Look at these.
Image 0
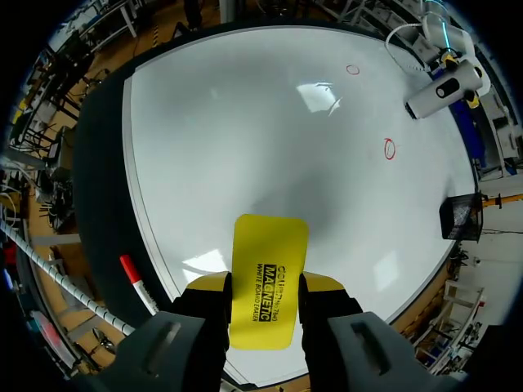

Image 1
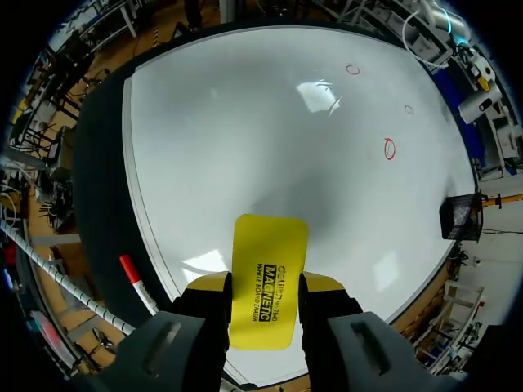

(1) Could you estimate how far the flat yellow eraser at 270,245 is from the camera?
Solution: 10.1 centimeters.
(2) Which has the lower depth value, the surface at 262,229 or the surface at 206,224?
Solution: The surface at 262,229.
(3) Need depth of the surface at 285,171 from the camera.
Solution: 18.1 centimeters.
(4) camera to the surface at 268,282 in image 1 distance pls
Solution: 9.6 centimeters.
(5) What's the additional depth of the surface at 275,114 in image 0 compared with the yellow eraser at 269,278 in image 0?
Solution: 8.6 centimeters.
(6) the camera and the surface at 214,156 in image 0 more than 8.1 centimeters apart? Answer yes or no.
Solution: Yes.
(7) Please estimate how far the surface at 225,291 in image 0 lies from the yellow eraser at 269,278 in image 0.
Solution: 3.0 centimeters.
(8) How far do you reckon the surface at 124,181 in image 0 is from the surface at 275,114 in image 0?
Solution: 20.6 centimeters.
